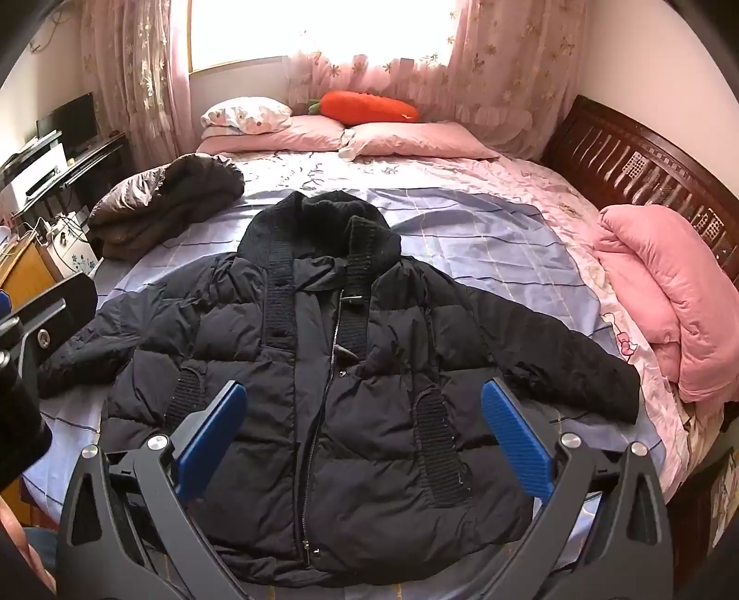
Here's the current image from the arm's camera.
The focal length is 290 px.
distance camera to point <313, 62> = 110 centimeters
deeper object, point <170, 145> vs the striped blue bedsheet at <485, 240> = point <170, 145>
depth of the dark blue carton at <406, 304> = dark blue carton not visible
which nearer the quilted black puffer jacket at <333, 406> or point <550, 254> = the quilted black puffer jacket at <333, 406>
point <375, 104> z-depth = 123 centimeters
